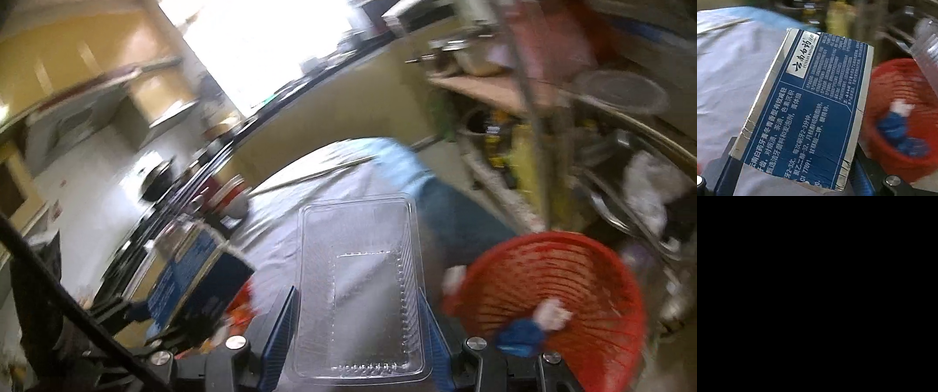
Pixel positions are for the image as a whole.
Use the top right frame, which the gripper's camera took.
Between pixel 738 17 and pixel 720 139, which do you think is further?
pixel 738 17

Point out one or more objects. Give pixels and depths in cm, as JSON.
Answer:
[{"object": "red basket", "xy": [925, 123], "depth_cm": 45.6}, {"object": "flattened toothpaste box", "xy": [808, 107], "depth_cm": 9.9}, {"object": "crumpled blue wrapper", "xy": [901, 136], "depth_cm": 40.9}]

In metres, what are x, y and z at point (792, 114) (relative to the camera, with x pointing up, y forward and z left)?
(-0.008, 0.096, 0.012)

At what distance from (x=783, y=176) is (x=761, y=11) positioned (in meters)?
0.51

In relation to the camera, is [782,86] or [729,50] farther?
[729,50]

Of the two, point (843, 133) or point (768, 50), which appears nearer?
point (843, 133)

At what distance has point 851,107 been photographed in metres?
0.10

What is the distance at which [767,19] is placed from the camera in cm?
46.2

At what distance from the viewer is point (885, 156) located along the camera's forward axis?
31.6 centimetres

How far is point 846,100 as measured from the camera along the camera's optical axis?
0.344ft

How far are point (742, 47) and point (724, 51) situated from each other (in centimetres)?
4.2

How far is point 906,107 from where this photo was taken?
468mm

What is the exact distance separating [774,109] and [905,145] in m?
0.39

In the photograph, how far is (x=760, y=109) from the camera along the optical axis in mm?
94

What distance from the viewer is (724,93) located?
0.34 m

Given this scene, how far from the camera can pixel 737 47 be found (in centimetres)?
41.1

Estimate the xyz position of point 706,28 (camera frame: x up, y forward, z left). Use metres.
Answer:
(0.195, 0.484, 0.304)

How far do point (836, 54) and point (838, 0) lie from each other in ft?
2.51
